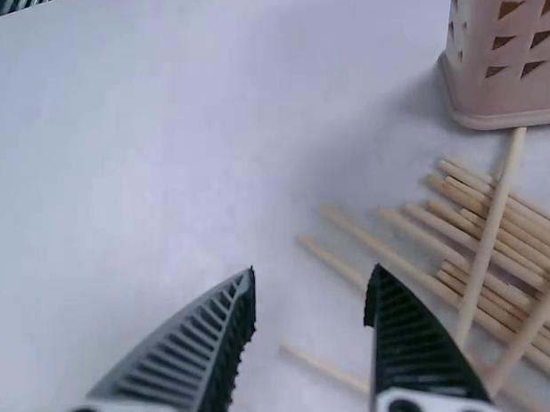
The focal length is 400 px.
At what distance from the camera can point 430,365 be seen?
0.283 feet

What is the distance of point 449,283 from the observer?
18.1 centimetres

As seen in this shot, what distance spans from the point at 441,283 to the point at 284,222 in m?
0.083

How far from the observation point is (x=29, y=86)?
1.112ft

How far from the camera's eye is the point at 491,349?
0.167m

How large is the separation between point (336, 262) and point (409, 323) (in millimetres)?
99

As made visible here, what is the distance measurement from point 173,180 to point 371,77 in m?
0.140

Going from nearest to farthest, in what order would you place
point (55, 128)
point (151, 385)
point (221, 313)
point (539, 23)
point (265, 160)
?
point (151, 385) → point (221, 313) → point (539, 23) → point (265, 160) → point (55, 128)

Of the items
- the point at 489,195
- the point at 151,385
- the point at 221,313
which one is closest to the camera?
the point at 151,385

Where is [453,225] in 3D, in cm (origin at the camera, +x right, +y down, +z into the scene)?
(8.7, 1.0, 19.6)

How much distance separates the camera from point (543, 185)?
19.4cm

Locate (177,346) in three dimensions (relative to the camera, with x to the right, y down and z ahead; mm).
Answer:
(-23, 33, 94)

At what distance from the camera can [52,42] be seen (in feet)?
1.194

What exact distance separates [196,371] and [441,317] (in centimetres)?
12.8

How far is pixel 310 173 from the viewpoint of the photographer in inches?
9.04

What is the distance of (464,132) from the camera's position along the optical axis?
219 mm

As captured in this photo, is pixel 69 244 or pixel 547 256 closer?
pixel 547 256

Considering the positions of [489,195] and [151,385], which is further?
[489,195]

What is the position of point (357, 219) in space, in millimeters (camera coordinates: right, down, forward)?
(43, 7, 209)

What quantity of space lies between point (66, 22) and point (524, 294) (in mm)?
417

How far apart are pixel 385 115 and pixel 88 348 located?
0.681 ft

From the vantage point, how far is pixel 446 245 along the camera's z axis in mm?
189
